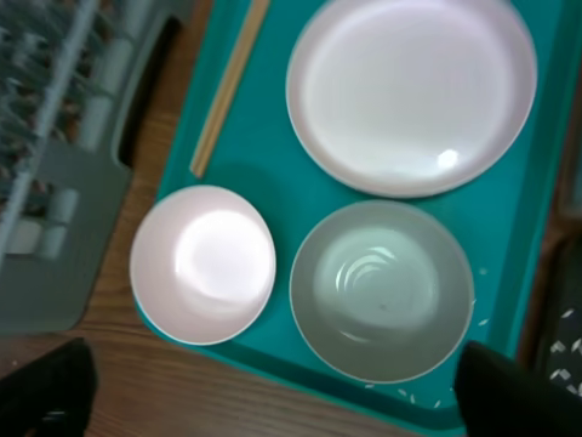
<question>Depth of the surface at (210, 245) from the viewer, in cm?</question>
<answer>33 cm</answer>
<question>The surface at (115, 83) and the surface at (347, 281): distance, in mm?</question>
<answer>259 mm</answer>
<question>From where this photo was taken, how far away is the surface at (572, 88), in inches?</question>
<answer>12 in</answer>
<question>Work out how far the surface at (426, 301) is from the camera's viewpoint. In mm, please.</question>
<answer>300 mm</answer>
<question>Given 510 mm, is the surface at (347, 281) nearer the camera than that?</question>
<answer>yep</answer>
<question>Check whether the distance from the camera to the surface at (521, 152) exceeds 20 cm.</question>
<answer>yep</answer>
